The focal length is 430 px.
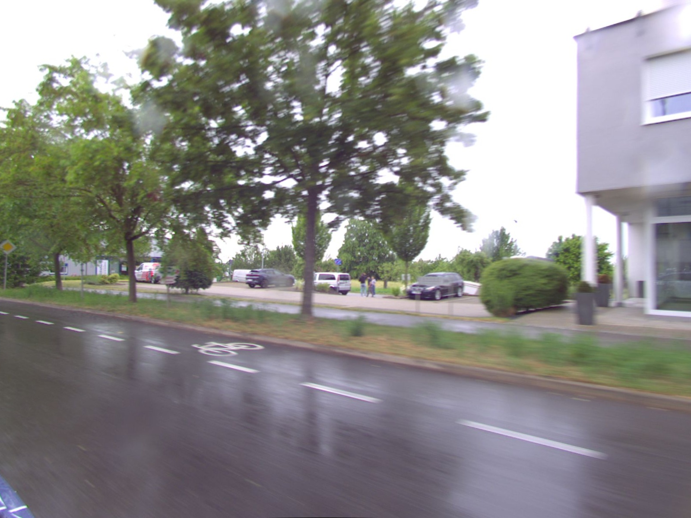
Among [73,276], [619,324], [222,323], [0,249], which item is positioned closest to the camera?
[222,323]

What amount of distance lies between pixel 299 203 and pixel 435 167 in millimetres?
3821

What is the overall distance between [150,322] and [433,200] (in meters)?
7.42

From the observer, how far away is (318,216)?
11.8 m

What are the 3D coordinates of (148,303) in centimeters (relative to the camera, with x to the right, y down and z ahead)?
(-718, 158, 1539)

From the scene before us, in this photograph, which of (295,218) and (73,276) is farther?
(73,276)

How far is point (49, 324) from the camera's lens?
10912mm

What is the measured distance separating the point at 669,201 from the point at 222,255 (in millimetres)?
12770

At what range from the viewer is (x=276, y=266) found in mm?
71468

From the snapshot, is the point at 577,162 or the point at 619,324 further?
the point at 577,162

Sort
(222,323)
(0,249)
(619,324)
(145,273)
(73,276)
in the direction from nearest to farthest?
(222,323) → (619,324) → (0,249) → (145,273) → (73,276)

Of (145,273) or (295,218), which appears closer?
(295,218)

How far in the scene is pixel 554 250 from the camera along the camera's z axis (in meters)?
44.0

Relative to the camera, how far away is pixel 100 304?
47.6 feet

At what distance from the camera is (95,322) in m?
11.1

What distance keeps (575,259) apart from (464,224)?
38.1m

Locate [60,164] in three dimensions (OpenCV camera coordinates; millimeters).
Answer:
(-8051, -2609, 11777)

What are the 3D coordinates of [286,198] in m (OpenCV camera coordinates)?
(-1.45, -1.44, 10.43)

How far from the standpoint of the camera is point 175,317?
10840mm

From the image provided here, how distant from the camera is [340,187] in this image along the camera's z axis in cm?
823

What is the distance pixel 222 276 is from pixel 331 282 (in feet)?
68.5

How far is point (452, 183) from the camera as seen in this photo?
9.60m

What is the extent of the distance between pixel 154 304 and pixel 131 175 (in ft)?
15.1
